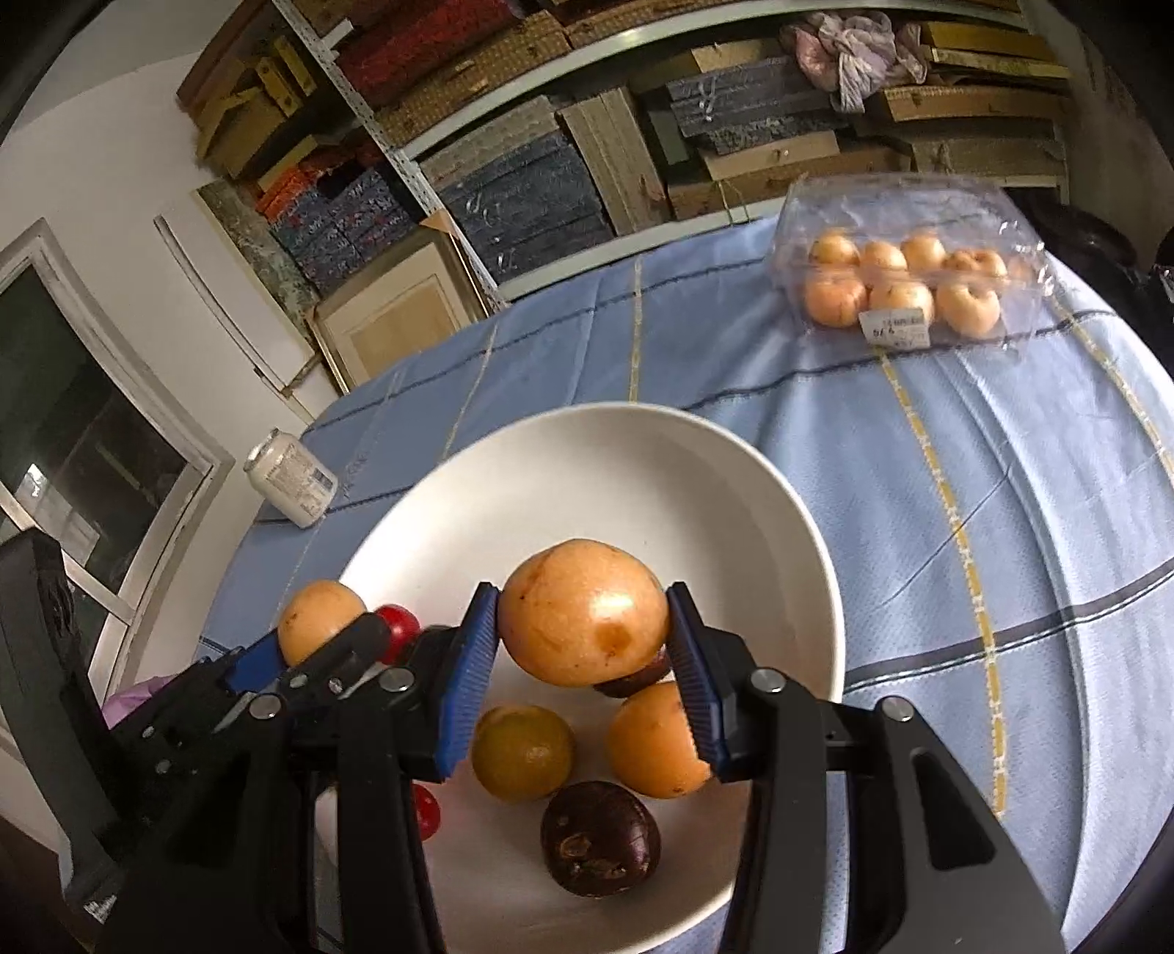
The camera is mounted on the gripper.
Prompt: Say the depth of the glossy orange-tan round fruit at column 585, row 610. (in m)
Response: 0.103 m.

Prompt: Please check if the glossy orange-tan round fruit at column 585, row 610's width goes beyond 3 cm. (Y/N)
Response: Y.

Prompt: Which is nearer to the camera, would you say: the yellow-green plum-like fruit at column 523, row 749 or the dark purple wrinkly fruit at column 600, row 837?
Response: It looks like the dark purple wrinkly fruit is nearer.

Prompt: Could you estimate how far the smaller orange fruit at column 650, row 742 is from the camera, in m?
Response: Approximately 0.114 m.

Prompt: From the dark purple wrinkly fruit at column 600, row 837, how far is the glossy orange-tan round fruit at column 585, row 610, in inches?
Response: Best guess: 2.9 in.

